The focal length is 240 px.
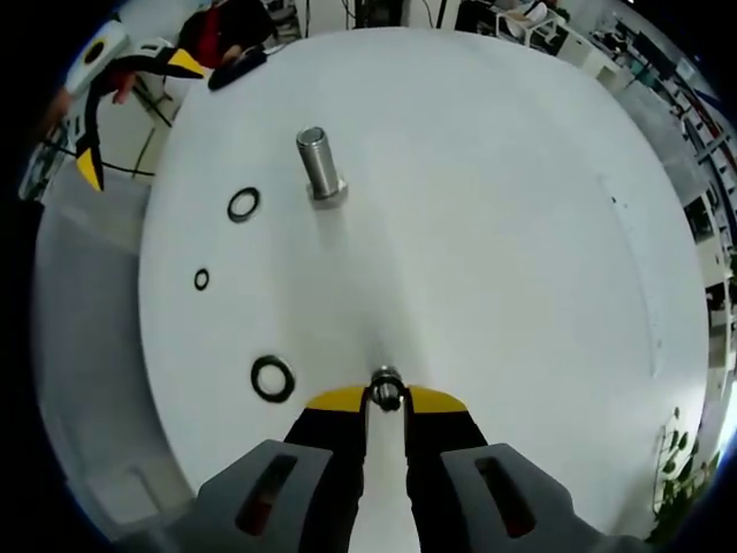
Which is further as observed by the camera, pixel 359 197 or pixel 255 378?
pixel 359 197

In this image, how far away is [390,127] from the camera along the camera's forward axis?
0.664 feet

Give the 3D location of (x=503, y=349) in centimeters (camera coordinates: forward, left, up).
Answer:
(15.6, -9.2, -4.9)

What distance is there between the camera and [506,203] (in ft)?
0.605

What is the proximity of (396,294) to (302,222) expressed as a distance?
0.293ft

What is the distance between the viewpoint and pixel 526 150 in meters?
0.203

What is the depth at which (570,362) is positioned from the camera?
153 mm

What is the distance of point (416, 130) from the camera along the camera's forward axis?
0.202m

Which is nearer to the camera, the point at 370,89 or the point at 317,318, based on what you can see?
the point at 317,318

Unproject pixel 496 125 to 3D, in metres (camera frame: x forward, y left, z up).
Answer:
(0.210, -0.135, 0.177)

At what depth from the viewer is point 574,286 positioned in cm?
16.8

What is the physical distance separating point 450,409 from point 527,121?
33.1cm

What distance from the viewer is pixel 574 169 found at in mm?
202

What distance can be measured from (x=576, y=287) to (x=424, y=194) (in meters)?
0.162

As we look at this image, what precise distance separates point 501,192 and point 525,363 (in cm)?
14.5

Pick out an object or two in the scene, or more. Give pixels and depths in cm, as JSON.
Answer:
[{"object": "small bolt", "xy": [387, 387], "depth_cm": 12.0}]

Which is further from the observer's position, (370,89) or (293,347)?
(370,89)

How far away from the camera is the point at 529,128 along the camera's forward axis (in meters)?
0.213
